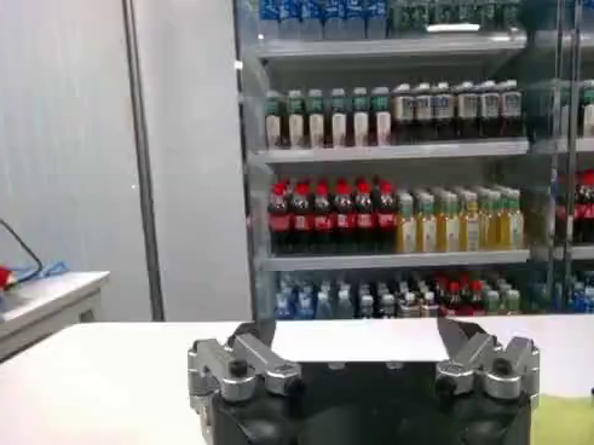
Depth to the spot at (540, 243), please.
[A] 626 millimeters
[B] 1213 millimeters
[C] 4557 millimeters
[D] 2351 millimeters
[B]
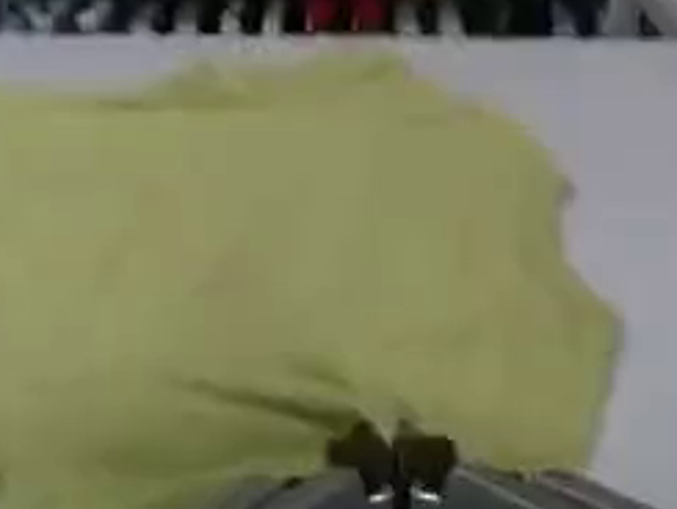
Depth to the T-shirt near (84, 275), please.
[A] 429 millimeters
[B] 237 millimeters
[A]
